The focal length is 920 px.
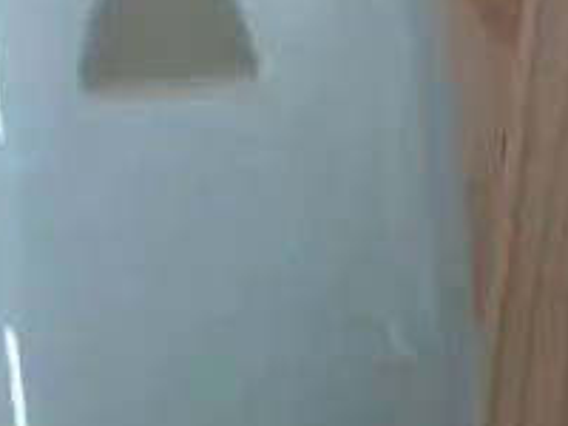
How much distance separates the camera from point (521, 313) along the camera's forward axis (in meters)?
0.35

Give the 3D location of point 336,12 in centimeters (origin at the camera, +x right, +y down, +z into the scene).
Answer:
(0.3, -1.3, 6.3)

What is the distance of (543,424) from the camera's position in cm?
34.1

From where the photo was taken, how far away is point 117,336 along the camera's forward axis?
0.186 feet

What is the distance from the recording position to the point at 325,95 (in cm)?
6.2

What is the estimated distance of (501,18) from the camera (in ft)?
1.19

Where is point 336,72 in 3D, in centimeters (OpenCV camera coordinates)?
(0.3, -0.9, 6.2)

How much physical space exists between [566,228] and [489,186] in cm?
3.1

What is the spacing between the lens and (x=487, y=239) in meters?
0.35

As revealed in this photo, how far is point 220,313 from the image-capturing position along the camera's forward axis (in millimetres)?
58

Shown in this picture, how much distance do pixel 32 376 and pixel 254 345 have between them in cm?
1.4

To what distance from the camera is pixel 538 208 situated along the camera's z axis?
1.162ft

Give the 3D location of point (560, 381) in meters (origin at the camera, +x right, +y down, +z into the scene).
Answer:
(0.092, 0.059, 0.346)

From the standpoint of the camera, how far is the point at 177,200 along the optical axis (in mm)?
58

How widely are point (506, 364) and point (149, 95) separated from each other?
0.987 ft
